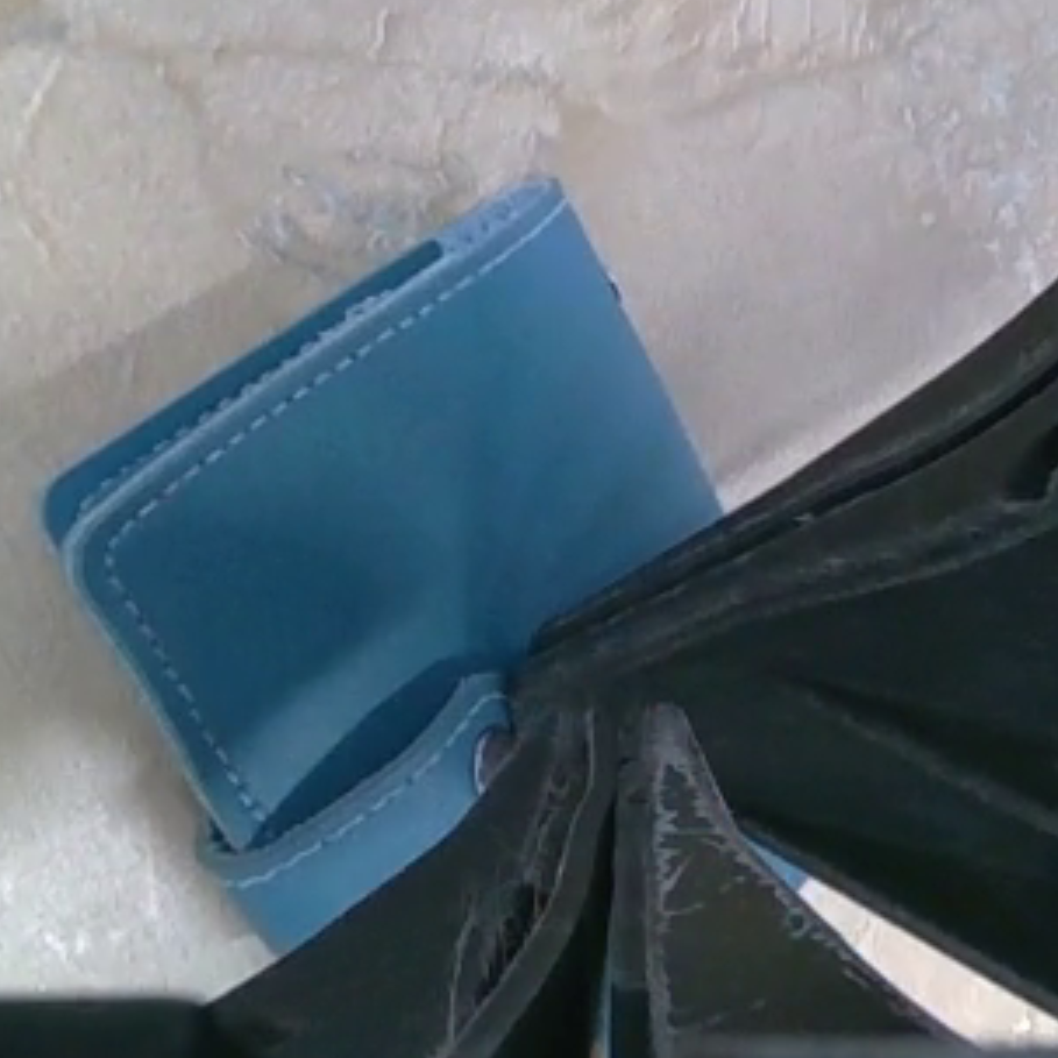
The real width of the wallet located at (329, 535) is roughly 5 centimeters.
